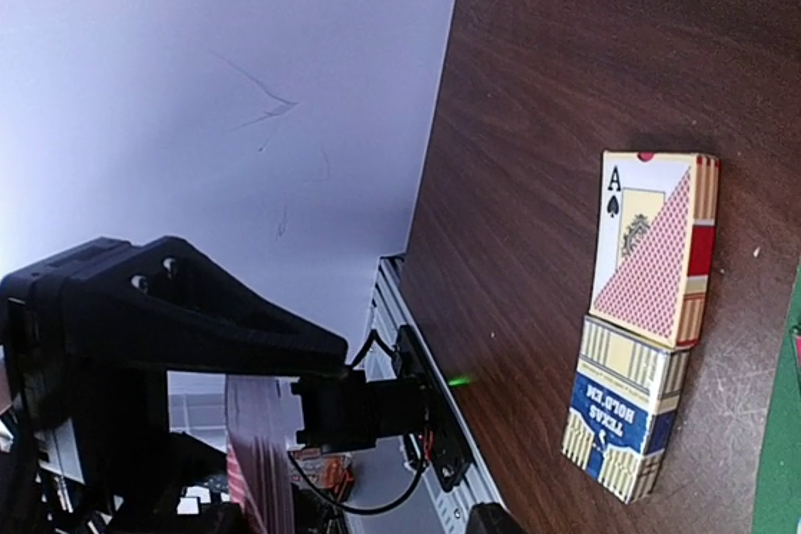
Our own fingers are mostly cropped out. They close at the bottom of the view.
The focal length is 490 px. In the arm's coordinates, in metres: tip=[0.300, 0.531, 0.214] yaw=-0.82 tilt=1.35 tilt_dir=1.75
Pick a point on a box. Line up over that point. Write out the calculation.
Box: at (626, 375)
Going straight down, the gripper lands at: (357, 531)
Error right in the picture ~ -0.090 m, ignoring height (the point only appears right of the landing spot because of the viewpoint)
Error up in the picture ~ 0.017 m
Picture right, in the arm's axes = (cos(yaw), sin(yaw)) = (cos(-0.82), sin(-0.82)) = (0.682, -0.731)
Picture up, in the arm's axes = (-sin(yaw), cos(yaw)) = (0.731, 0.682)
Move = error right * picture right + error up * picture up = -0.090 * (0.682, -0.731) + 0.017 * (0.731, 0.682) = (-0.049, 0.077) m
Target = tip + move = (0.300, 0.531) + (-0.049, 0.077) = (0.251, 0.608) m
Length of the move = sqrt((-0.049)**2 + 0.077**2) = 0.091 m
Lined up to begin with (within 0.02 m)? 0.091 >= 0.02, so no
